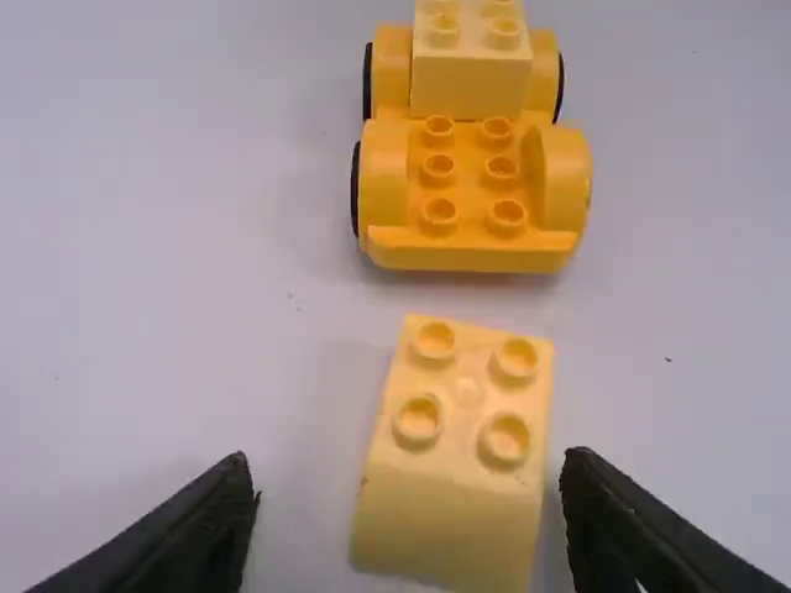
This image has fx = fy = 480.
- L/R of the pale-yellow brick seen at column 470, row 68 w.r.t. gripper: right
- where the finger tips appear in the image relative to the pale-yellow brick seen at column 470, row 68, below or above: below
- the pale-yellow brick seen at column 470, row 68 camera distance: 13 cm
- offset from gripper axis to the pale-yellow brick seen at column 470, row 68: right: 2 cm and up: 7 cm
